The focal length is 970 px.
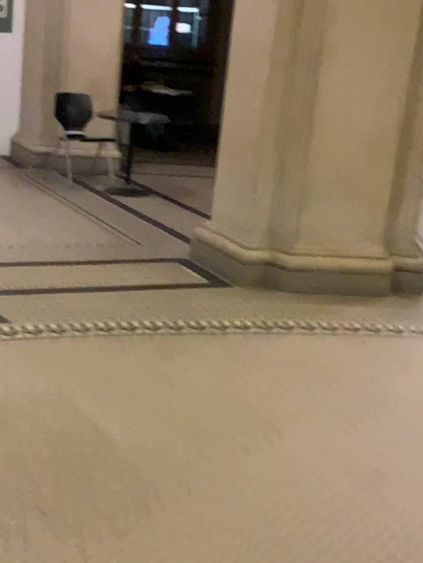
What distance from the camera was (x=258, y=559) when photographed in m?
2.88

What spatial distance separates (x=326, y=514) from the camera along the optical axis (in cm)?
321

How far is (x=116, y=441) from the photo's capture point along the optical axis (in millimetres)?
3566

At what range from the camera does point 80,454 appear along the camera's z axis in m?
3.42

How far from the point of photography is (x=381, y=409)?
13.7 feet

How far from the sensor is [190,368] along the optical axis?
4.46m
